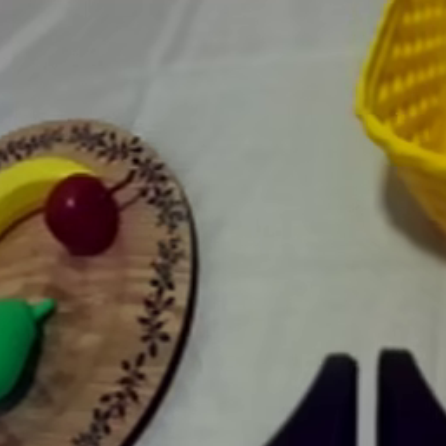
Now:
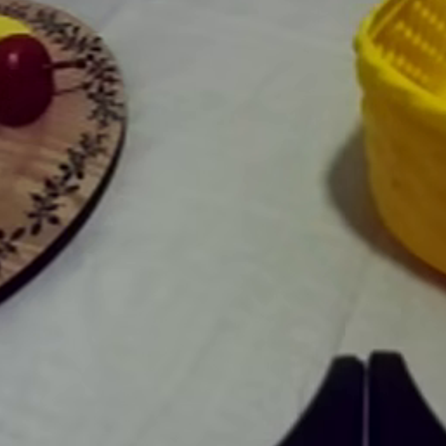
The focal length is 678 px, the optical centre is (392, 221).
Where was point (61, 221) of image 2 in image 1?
[171, 336]
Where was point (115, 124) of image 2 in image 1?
[182, 223]
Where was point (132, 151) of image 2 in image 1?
[206, 240]
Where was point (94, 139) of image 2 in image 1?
[170, 245]
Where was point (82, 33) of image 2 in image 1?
[120, 139]
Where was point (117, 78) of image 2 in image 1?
[167, 175]
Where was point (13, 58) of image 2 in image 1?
[71, 203]
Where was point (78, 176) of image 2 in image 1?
[170, 287]
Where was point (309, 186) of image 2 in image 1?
[370, 216]
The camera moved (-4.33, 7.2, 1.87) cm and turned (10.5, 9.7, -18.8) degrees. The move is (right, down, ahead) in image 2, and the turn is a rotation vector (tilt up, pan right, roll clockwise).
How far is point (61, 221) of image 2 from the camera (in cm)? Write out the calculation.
Same point in image 1: (171, 336)
Lens distortion: too large to triangulate
Depth by eye ≈ 29.9 cm
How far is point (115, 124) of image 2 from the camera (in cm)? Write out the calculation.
Same point in image 1: (182, 223)
Lens distortion: too large to triangulate
Depth by eye ≈ 35.1 cm
